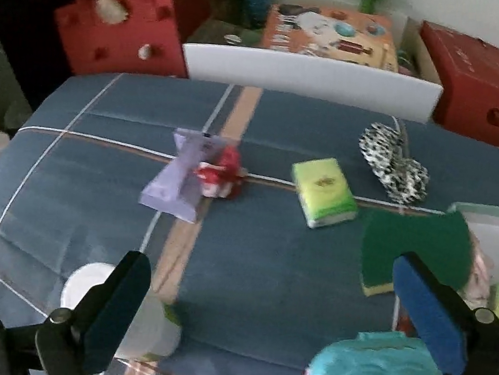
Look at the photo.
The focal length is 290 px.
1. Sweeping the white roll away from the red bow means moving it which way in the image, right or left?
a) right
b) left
b) left
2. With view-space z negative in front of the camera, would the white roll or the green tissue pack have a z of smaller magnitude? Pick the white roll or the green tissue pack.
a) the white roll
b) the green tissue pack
a) the white roll
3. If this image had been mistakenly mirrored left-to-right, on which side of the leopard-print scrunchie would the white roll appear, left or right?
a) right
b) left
a) right
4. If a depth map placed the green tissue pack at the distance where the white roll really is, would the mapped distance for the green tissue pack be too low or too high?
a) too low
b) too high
a) too low
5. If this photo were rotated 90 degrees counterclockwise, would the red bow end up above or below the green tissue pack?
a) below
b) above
a) below
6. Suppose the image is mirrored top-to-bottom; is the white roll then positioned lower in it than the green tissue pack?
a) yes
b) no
b) no
